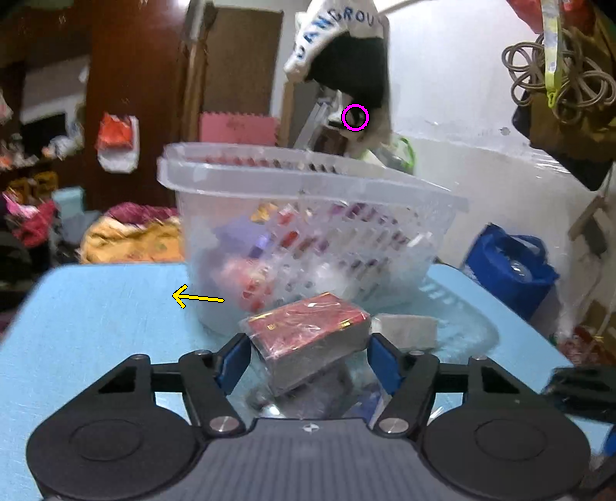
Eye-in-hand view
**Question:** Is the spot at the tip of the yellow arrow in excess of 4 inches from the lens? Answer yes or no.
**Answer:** Yes

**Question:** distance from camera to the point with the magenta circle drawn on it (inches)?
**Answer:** Around 48.5 inches

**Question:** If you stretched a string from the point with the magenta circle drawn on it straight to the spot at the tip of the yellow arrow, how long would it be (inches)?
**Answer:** Around 51.2 inches

